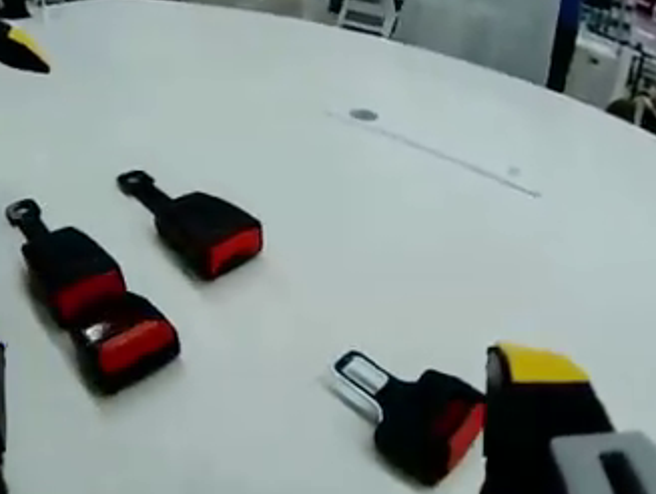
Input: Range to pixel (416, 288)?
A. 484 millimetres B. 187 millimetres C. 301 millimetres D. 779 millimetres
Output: C.
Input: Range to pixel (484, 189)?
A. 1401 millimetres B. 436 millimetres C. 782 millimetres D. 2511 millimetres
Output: B.
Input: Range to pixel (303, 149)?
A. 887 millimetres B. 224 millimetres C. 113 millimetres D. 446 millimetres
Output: D.
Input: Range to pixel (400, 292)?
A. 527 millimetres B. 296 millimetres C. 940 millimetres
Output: B.
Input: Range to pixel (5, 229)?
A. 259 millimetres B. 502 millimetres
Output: A.
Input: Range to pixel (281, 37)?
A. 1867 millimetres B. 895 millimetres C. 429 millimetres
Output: B.
